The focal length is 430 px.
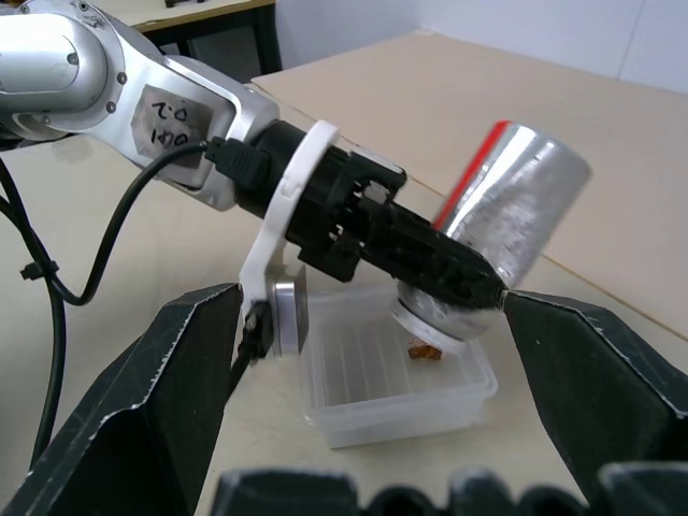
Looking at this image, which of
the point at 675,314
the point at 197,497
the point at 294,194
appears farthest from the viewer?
the point at 675,314

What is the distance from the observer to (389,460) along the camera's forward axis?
0.769ft

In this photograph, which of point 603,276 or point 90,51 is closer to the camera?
point 90,51

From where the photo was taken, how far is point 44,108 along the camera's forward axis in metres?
0.201

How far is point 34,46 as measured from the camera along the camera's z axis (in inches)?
7.38

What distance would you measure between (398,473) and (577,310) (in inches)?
7.36

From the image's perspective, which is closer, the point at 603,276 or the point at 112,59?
the point at 112,59

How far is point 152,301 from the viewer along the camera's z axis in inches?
13.53

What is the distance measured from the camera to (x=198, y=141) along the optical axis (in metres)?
0.202

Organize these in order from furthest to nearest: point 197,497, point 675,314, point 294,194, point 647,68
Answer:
1. point 647,68
2. point 675,314
3. point 294,194
4. point 197,497

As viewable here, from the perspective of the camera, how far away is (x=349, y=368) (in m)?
0.281

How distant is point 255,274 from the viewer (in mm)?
182

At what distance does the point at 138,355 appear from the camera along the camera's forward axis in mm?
65

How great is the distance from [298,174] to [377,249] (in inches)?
1.89

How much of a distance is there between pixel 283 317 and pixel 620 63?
0.712 meters

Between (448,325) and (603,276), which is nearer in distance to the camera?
(448,325)

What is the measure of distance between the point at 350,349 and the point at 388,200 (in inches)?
5.40

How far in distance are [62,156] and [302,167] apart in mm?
555

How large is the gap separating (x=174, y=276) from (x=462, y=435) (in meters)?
0.261

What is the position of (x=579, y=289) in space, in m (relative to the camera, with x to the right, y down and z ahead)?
(0.181, 0.024, 0.315)

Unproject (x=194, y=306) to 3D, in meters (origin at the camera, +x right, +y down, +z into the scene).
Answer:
(-0.026, 0.009, 0.076)

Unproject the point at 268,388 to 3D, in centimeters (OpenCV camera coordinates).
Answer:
(-4.6, 8.6, 27.6)

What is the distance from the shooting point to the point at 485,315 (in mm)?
202
